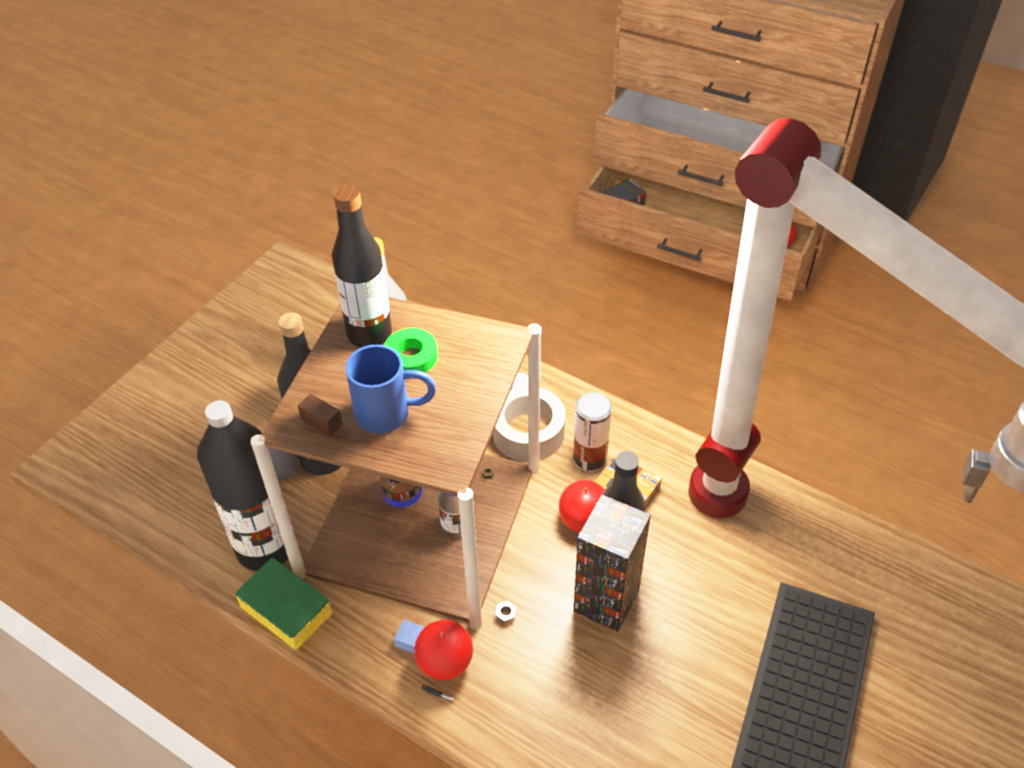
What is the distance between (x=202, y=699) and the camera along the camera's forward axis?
207.6 cm

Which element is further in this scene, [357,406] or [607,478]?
[607,478]

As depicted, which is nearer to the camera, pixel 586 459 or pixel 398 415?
pixel 398 415

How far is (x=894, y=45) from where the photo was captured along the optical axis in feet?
8.43

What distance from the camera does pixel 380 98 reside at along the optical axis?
3383mm

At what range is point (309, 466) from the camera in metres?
1.62

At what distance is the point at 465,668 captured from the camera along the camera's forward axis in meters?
1.39

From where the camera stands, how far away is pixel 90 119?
332.9 cm

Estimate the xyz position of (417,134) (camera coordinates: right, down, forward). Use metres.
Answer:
(-0.289, -0.764, 3.257)

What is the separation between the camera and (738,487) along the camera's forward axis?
5.128 ft

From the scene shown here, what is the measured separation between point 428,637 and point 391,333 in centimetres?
39.7

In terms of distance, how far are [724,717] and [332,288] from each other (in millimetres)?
995

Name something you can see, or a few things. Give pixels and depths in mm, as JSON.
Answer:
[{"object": "bottle", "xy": [239, 488], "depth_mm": 1368}, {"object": "nut", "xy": [506, 618], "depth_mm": 1453}]

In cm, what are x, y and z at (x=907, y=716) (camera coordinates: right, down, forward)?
(50.9, 42.8, 136.9)

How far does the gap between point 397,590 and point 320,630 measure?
0.385ft

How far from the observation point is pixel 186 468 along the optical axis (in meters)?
1.64

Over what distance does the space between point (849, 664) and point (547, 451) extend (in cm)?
52.6

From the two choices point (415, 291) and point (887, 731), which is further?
point (415, 291)
